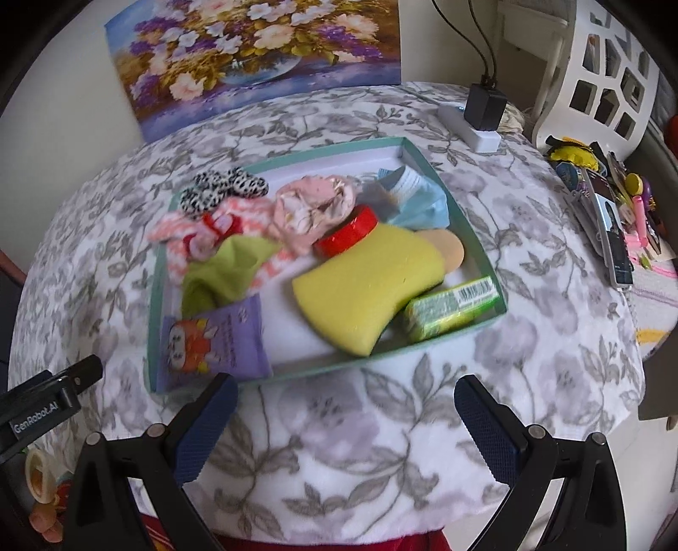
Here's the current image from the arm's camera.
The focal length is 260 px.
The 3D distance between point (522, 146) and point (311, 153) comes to 14.0 inches.
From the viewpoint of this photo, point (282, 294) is 8.5 inches away.
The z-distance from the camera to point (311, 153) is 10.2 inches.
